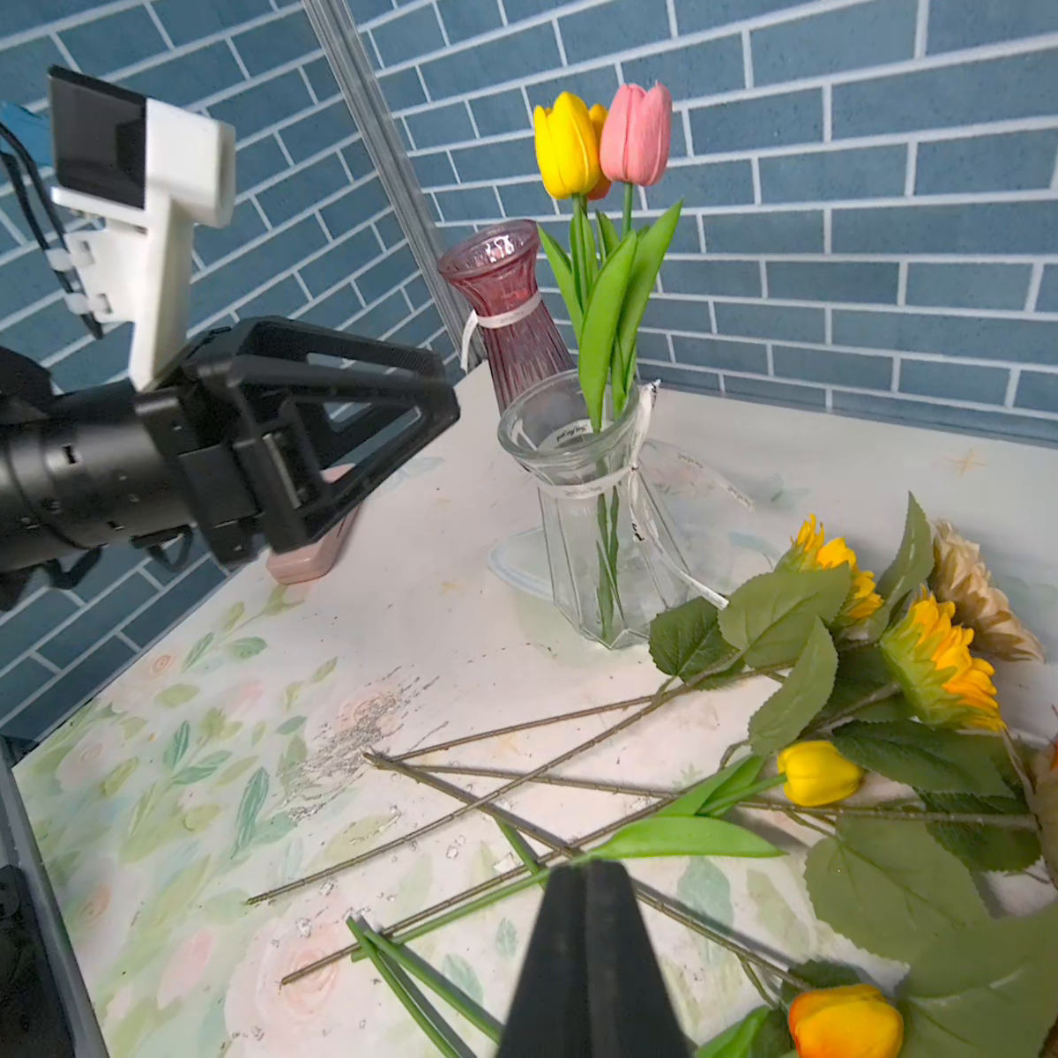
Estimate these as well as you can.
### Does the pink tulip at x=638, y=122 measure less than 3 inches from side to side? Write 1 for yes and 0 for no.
1

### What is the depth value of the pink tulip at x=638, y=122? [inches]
11.5

